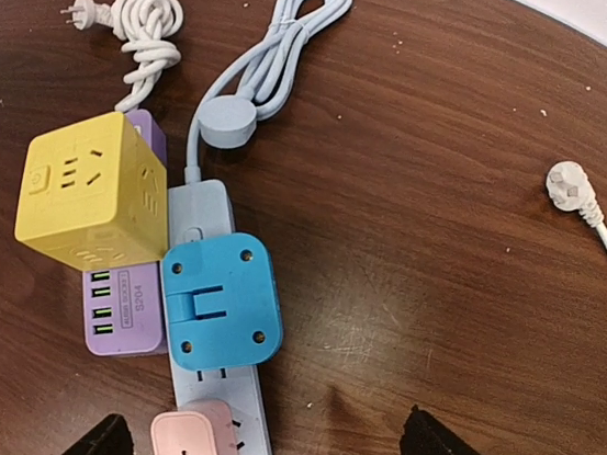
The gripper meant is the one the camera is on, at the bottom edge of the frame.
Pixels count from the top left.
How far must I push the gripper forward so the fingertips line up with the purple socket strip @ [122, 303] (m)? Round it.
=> 0.10 meters from the fingertips.
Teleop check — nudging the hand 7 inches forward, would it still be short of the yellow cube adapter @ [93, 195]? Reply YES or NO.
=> NO.
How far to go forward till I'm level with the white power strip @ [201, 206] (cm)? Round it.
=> About 14 centimeters, forward only.
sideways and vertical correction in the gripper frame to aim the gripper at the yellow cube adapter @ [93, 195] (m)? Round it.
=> It's 0.07 meters to the left and 0.04 meters up in the gripper's frame.
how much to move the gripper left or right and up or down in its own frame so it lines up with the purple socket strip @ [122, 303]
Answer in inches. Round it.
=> The alignment correction needed for the purple socket strip @ [122, 303] in the tool frame is 3 inches to the left and 1 inch down.
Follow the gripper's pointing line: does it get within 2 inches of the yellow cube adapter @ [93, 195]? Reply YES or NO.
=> NO.
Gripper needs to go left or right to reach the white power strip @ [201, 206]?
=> I'm going with left.
